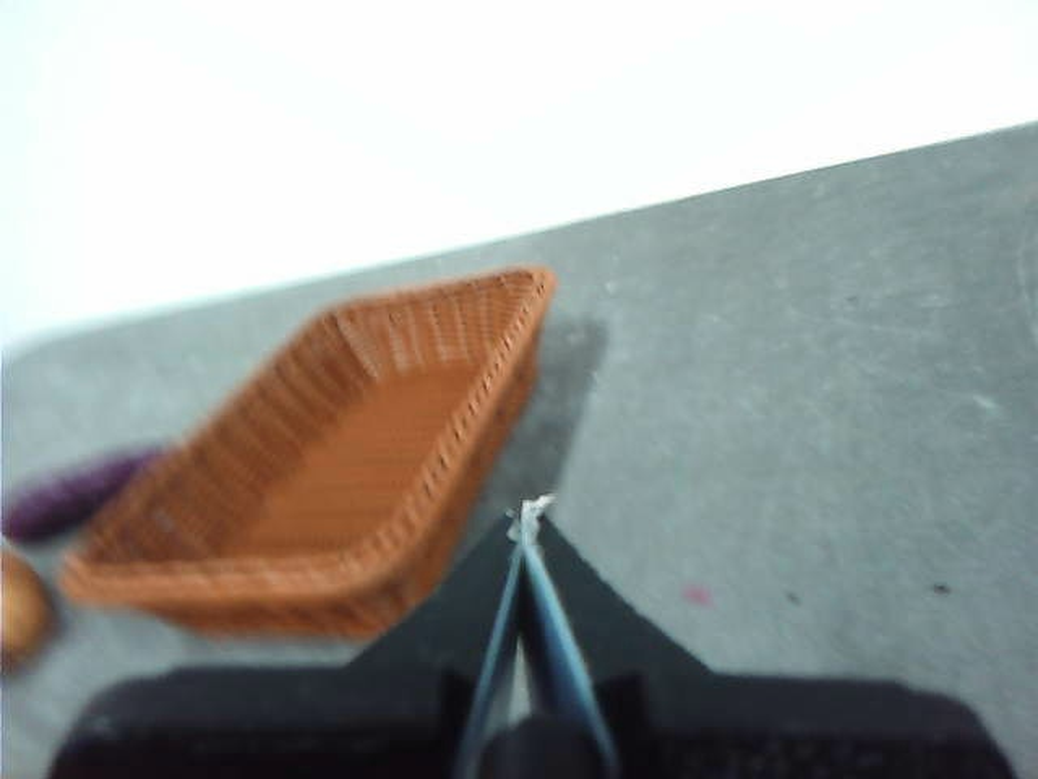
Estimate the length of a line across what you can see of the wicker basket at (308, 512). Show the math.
Real size ≈ 26.5 cm
Edges: (183, 623), (551, 295)
Apparent size = √((551 − 183)² + (623 − 295)²) = 493 px
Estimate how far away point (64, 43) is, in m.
0.732
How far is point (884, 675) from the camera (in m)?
0.251
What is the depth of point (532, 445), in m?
0.430
